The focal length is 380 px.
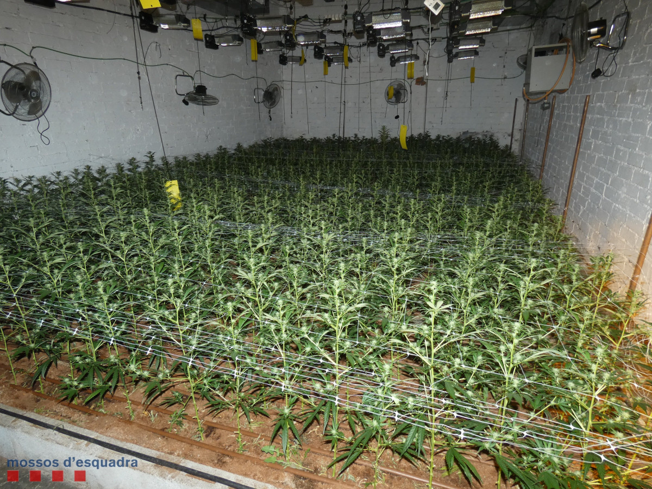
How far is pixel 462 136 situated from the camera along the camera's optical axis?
469 inches

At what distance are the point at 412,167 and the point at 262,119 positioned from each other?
21.5 ft

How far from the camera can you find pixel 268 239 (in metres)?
3.42

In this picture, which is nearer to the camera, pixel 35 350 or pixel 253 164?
pixel 35 350

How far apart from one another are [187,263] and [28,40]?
4.76 m

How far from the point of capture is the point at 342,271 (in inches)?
92.6

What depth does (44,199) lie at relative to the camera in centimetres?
430

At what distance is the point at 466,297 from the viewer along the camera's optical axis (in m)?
2.40

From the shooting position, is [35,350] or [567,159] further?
[567,159]

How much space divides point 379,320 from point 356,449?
86 cm

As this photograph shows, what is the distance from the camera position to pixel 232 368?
254 centimetres

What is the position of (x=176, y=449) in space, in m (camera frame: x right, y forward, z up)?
(-0.83, 2.10, -1.13)

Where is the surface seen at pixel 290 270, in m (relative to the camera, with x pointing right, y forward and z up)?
(-0.26, 2.74, -0.19)

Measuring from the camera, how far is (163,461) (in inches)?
76.7

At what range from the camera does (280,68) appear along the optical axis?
42.6 ft

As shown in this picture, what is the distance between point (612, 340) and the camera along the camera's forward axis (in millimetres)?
2061

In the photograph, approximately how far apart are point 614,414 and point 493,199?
11.3 ft

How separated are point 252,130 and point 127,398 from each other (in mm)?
10329

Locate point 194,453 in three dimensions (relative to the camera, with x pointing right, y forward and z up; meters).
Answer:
(-0.72, 2.07, -1.14)

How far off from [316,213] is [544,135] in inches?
220

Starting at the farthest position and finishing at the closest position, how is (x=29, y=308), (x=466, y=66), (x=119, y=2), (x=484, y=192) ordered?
(x=466, y=66) → (x=119, y=2) → (x=484, y=192) → (x=29, y=308)

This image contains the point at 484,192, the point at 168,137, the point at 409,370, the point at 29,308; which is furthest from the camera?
the point at 168,137
